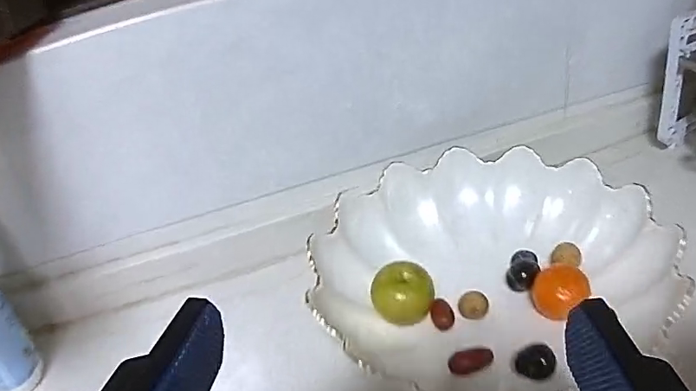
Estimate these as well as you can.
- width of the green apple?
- About 1.8 inches.
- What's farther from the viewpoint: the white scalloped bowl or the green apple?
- The white scalloped bowl.
